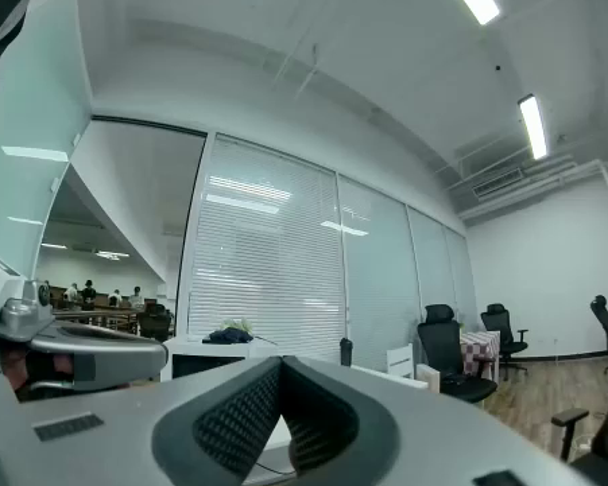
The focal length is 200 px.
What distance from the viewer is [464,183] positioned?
311.3 centimetres

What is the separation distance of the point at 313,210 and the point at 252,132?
757 millimetres

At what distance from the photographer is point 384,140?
252.0 cm

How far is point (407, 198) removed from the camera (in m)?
2.360

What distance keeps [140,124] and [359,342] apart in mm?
2210

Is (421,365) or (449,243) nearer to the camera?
(421,365)

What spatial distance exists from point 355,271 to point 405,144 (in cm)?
228.2

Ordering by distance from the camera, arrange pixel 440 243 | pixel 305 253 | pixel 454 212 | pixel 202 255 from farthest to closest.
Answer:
1. pixel 454 212
2. pixel 440 243
3. pixel 305 253
4. pixel 202 255

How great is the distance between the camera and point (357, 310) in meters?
1.507

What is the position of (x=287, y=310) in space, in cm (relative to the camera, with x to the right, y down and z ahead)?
(-9.7, 41.8, 121.5)

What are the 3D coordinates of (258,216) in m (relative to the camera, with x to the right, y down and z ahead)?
(-0.298, -0.179, 1.307)

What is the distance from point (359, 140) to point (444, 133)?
1355 millimetres

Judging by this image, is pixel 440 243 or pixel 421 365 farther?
pixel 440 243

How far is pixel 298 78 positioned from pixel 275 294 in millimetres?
2107

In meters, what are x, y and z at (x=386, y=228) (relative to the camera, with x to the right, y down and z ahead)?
(0.827, -0.155, 2.000)

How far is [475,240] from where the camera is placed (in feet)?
10.788

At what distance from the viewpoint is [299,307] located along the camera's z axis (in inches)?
49.74

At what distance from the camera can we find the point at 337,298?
1.444 meters

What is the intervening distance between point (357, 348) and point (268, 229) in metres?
1.095

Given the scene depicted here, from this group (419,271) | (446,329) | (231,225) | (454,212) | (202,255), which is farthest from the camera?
(454,212)

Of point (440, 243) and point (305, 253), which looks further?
point (440, 243)

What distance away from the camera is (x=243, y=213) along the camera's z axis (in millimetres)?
1256

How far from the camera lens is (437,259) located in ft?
8.080
